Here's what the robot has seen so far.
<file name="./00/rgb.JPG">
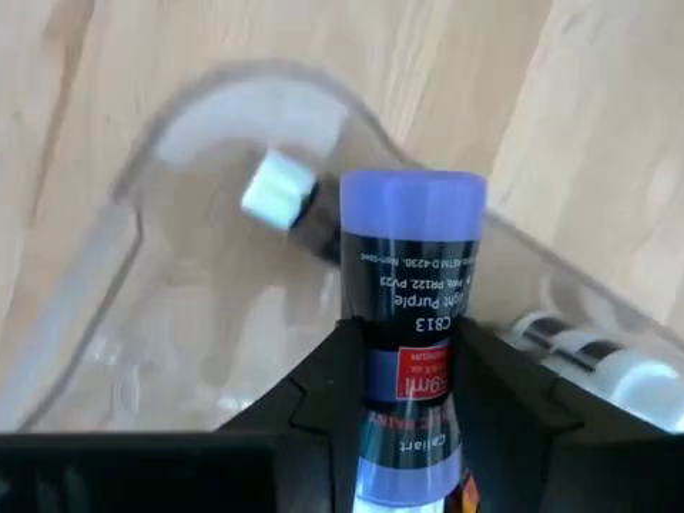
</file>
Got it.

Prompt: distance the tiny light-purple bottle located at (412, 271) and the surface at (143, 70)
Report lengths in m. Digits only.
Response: 0.154

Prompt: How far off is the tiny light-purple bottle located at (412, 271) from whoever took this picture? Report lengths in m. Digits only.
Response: 0.088

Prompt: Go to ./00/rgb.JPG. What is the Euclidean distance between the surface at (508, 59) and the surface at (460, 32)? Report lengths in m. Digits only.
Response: 0.026

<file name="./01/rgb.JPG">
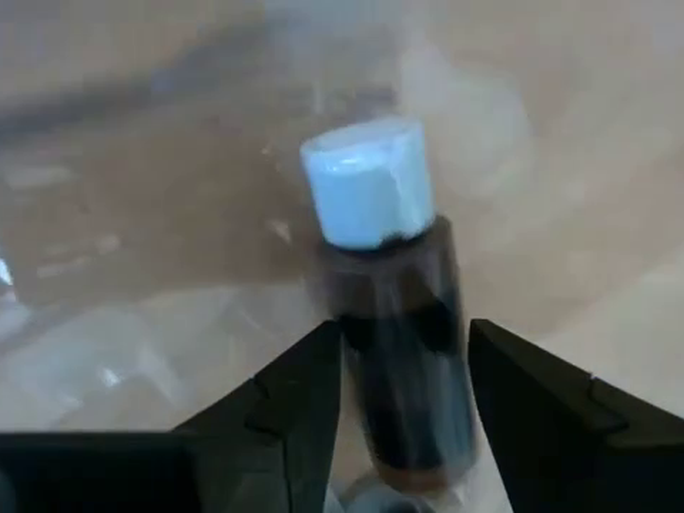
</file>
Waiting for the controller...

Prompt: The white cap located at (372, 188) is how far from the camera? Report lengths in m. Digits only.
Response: 0.089

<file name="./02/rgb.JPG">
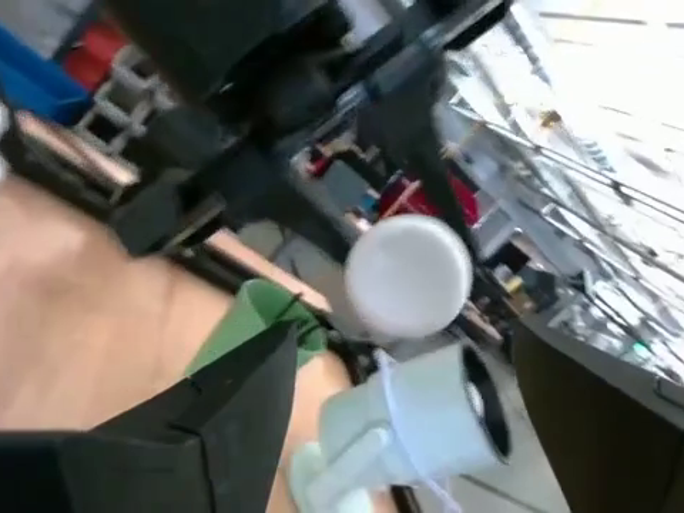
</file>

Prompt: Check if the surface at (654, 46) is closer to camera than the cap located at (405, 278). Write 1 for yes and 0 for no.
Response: 0

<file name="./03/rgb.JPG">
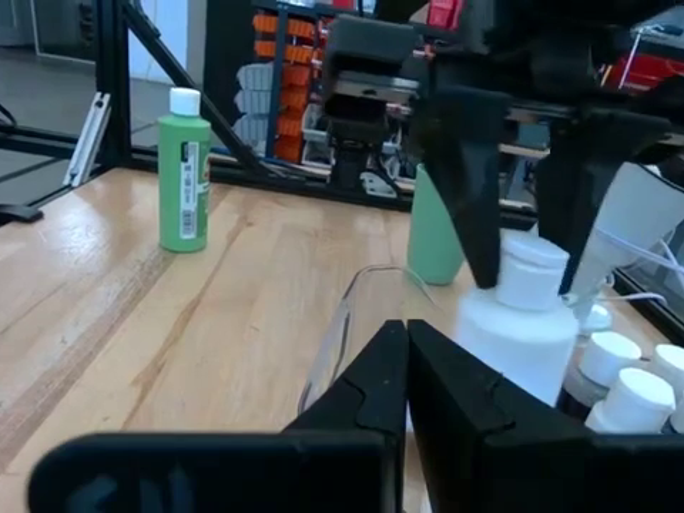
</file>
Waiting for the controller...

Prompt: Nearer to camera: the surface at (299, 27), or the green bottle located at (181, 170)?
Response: green bottle located at (181, 170)

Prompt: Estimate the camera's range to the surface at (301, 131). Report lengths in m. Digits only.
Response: 2.440

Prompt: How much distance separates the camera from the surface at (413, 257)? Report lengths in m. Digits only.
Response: 0.521

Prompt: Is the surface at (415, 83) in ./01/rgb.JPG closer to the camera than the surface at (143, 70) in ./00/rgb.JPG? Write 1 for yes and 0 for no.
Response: 1

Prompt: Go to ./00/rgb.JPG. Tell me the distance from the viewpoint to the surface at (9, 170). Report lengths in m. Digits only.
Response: 0.183

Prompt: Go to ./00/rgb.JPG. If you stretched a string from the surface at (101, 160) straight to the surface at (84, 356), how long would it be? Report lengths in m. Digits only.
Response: 0.084

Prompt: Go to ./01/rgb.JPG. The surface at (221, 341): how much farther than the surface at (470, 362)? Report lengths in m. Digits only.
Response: 0.022

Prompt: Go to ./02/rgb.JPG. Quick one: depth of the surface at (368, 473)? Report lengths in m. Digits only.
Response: 0.389

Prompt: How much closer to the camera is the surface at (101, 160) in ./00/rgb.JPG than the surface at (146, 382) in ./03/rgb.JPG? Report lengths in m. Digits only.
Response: 0.129

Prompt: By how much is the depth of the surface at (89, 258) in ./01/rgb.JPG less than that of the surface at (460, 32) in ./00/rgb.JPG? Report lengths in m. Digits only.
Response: 0.097

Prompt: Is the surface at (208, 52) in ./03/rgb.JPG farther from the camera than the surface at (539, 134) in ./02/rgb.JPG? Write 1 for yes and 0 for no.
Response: 0

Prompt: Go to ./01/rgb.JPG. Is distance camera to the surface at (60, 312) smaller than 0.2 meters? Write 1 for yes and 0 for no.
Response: 1

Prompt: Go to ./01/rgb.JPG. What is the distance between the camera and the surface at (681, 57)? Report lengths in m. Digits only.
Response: 0.137

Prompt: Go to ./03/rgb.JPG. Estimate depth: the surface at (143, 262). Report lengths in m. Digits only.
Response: 0.467

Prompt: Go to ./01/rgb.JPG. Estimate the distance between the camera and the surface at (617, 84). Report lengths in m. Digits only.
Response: 0.134

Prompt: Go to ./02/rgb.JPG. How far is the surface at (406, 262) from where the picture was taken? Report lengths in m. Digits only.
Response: 0.116

